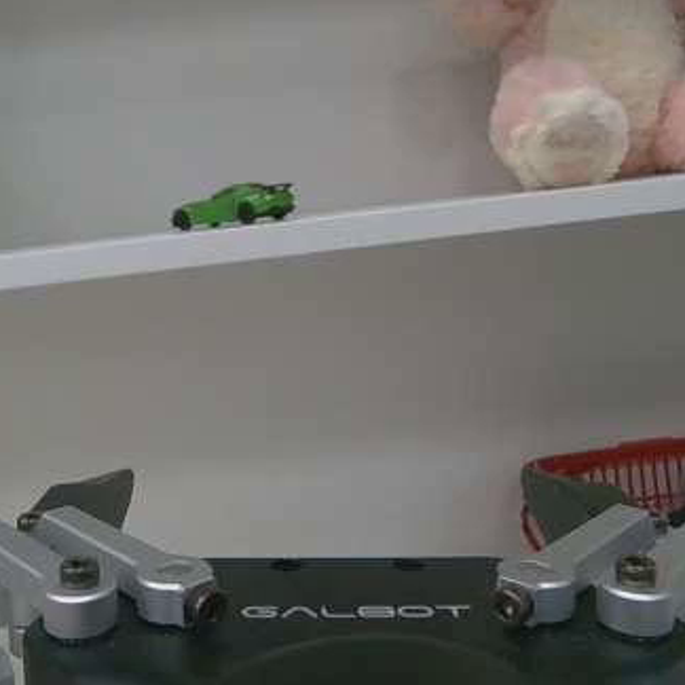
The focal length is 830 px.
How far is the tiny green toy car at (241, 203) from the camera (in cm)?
53.9
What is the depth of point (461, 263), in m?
0.696
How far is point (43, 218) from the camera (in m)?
0.680
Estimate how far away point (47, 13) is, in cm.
66.3
